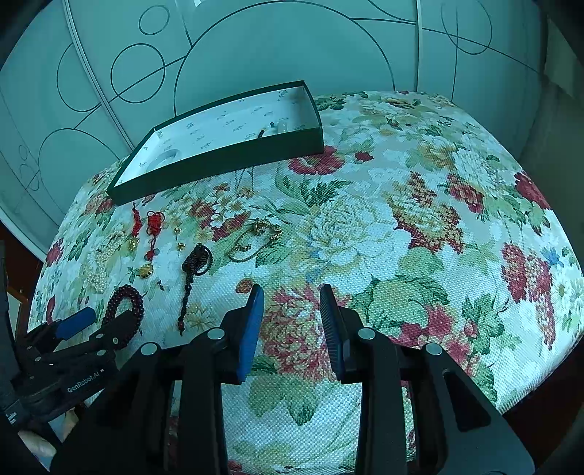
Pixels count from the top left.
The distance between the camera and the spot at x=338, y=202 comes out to 20.2 cm.
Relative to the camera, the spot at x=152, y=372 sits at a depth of 5.3 cm.
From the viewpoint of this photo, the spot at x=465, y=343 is 10.8 cm away.
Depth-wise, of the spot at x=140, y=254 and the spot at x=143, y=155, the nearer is the spot at x=140, y=254.
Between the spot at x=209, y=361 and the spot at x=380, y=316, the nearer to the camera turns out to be the spot at x=209, y=361.
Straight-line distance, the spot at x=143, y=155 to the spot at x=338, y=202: 38.8 cm.
